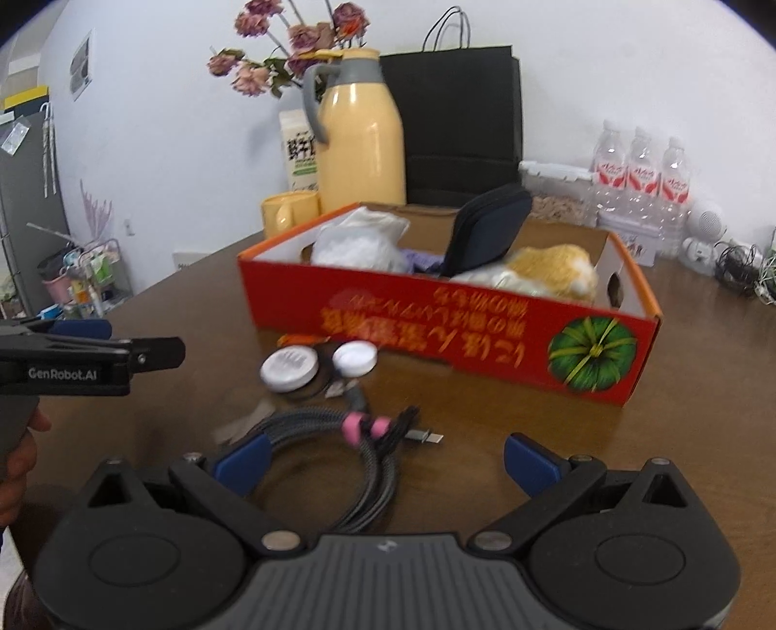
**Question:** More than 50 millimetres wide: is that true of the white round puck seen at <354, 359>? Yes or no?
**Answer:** no

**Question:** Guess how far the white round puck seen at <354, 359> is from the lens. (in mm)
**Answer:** about 259 millimetres

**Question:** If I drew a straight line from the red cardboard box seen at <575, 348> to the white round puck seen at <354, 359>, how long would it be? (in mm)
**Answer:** about 152 millimetres

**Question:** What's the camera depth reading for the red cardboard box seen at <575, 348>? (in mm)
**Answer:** about 205 millimetres

